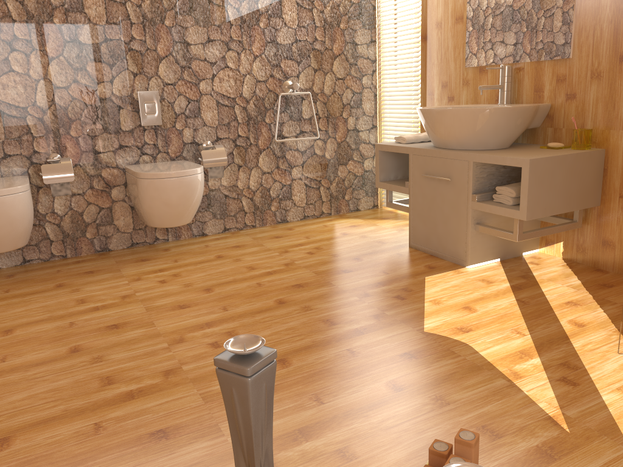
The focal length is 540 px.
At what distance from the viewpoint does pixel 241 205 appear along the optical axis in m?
3.60

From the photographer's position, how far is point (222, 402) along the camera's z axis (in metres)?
1.60

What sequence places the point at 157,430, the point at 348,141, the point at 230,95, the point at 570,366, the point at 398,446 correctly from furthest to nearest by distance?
the point at 348,141 → the point at 230,95 → the point at 570,366 → the point at 157,430 → the point at 398,446

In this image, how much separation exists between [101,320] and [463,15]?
8.34 ft

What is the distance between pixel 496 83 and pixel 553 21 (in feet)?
1.46

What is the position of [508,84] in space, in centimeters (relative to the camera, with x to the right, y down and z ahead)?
(104, -79, 284)

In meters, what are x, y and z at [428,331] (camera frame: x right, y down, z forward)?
(0.43, 0.36, 2.00)

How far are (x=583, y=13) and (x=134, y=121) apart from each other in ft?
7.94

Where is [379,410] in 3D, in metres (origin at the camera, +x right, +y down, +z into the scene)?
(0.19, 0.50, 1.52)

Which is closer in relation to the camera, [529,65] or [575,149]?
[575,149]

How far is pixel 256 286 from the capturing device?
2.57 metres

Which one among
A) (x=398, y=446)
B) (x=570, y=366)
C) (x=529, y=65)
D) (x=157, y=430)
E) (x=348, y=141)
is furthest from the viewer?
(x=348, y=141)

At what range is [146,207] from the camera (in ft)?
9.66

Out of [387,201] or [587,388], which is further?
[387,201]

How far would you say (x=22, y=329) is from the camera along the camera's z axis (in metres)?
2.19

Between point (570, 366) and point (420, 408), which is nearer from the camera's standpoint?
point (420, 408)

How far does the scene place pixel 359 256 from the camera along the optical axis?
2.96 m

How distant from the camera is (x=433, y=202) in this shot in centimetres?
284

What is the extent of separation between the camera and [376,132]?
3.99 meters

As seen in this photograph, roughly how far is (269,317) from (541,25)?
1.95m

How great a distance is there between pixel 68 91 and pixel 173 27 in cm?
71

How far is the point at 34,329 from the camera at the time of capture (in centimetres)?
218

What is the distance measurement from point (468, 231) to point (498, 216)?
0.63 feet
